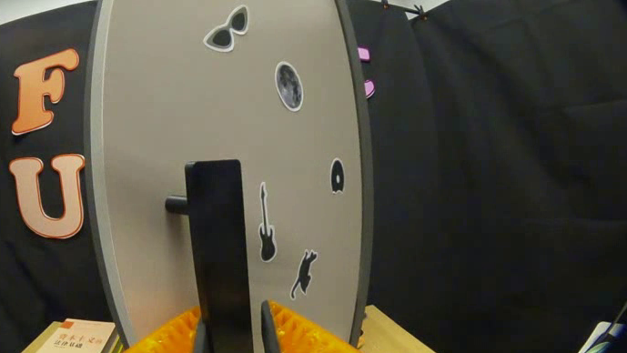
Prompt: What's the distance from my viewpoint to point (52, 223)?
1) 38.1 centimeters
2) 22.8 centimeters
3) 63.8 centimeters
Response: 3

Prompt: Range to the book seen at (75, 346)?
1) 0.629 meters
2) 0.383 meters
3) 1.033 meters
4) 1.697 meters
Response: 2

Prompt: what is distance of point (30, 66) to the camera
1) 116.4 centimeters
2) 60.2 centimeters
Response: 2

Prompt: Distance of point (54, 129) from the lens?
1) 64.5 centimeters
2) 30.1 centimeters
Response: 1

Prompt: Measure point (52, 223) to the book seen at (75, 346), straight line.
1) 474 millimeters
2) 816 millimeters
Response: 1

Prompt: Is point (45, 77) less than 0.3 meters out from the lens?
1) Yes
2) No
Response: 2

